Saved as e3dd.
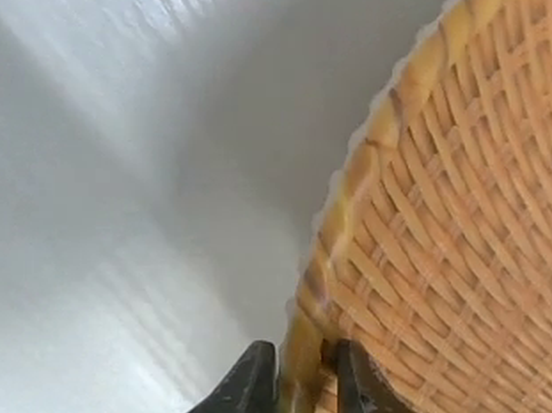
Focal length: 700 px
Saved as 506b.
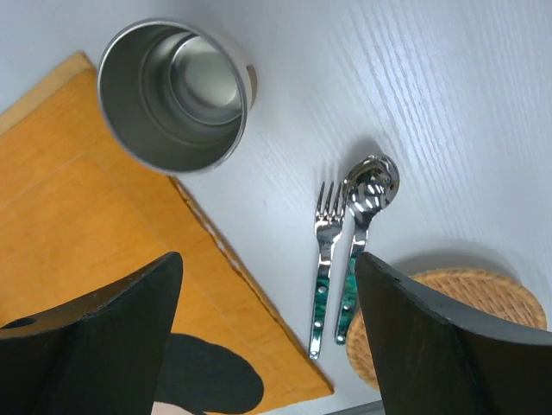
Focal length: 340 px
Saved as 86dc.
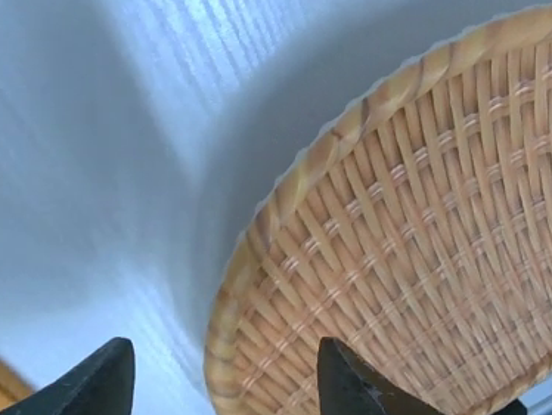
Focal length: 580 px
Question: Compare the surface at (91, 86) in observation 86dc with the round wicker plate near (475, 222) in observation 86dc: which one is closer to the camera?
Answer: The surface at (91, 86) in observation 86dc

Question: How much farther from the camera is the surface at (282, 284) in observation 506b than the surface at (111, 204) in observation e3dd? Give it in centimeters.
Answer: 17.8 cm

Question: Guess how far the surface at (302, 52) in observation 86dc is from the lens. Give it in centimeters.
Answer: 14.3 cm

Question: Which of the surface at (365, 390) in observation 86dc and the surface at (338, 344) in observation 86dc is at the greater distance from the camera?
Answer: The surface at (338, 344) in observation 86dc

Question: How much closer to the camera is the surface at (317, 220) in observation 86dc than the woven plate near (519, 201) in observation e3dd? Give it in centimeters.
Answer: 3.1 cm

